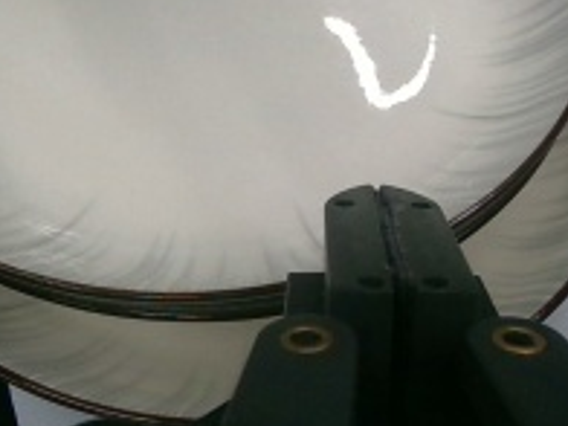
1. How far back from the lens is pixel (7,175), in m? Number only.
0.153
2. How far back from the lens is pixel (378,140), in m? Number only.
0.164
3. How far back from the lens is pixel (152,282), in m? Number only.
0.138
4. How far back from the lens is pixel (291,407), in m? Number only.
0.060
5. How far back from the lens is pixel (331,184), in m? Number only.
0.158
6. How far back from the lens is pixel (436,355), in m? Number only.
0.075
